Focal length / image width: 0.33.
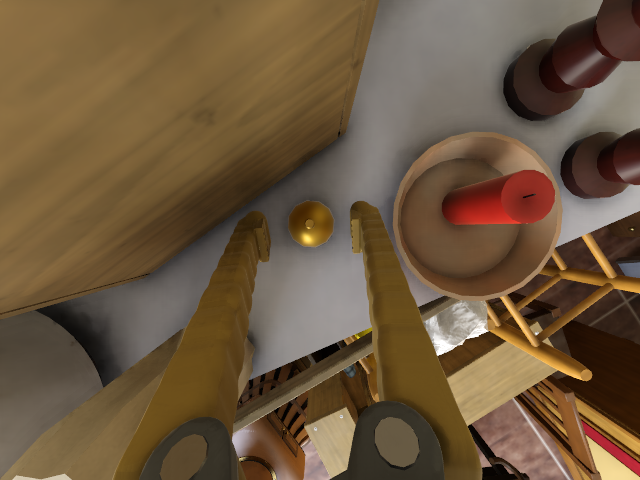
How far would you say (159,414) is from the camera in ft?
0.21

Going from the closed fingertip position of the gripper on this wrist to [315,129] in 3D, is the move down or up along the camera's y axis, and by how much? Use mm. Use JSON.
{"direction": "up", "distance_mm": 85}

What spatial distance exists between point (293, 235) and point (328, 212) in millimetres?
43

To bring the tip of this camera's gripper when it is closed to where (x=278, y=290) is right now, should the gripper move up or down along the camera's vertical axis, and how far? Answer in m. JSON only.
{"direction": "down", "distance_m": 0.074}

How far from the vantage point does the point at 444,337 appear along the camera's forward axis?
0.40m

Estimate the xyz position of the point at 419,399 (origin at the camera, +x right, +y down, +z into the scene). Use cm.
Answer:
(2.6, 4.1, 6.1)

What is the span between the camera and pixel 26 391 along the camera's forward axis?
0.678 feet

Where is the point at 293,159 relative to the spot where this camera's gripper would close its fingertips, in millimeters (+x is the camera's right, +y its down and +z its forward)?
(-17, -70, 9)

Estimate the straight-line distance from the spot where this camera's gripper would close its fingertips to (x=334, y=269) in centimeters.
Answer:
7.5

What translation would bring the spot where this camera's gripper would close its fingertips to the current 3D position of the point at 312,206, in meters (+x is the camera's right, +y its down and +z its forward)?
(0.003, -0.021, 0.004)

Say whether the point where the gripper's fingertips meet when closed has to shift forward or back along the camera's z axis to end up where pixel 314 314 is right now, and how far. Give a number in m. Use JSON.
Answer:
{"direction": "forward", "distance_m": 0.054}

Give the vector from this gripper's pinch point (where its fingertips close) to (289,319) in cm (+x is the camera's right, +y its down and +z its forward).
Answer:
(-2.7, 11.0, 5.5)

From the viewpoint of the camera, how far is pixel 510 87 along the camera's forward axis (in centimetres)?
26.1

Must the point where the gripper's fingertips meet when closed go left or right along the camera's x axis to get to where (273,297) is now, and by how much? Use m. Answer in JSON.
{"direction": "left", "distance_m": 0.046}

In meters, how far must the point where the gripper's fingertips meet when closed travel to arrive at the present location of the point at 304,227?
0.005

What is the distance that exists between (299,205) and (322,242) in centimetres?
4.5

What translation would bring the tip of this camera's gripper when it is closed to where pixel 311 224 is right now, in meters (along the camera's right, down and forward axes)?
(0.002, -0.002, -0.009)

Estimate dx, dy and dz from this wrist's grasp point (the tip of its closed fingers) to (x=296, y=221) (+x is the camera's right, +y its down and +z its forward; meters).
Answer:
(-0.013, -0.006, 0.002)

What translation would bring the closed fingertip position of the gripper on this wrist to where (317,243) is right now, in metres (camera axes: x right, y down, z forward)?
(0.008, 0.016, 0.012)

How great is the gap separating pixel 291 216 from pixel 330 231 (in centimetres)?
4.3
